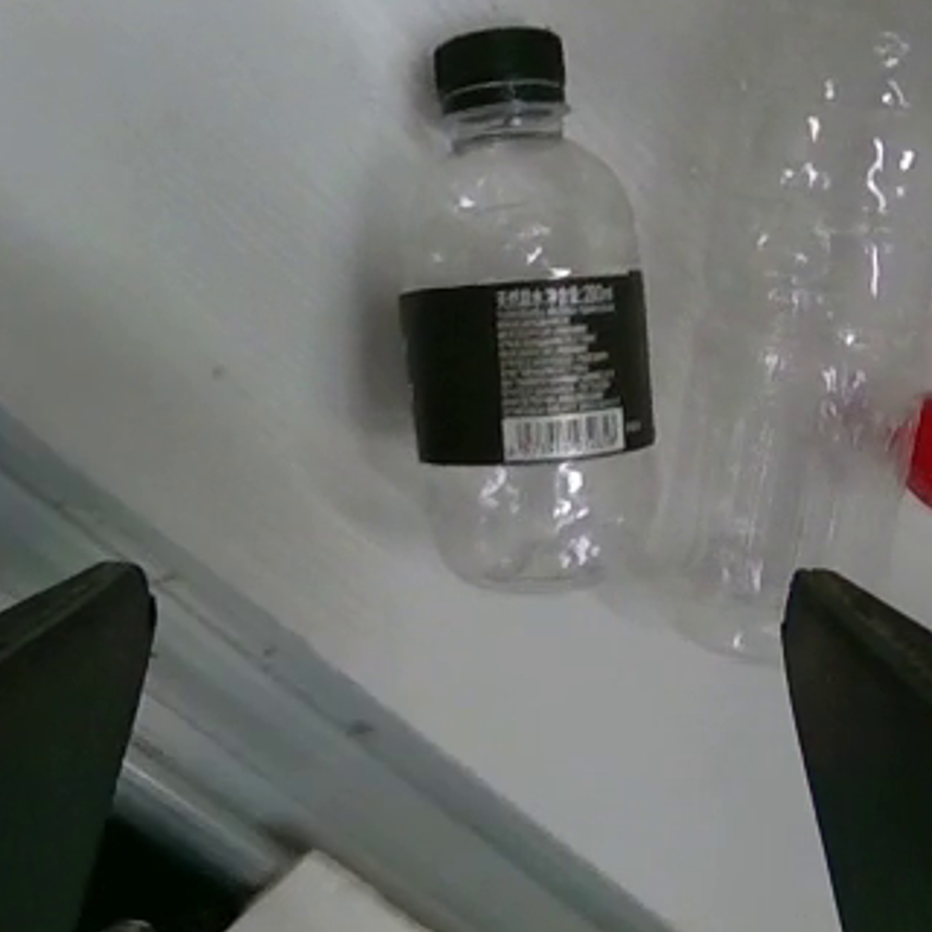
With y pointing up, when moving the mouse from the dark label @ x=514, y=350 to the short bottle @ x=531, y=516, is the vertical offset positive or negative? negative
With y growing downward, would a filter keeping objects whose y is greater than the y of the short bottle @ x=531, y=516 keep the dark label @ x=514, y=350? no
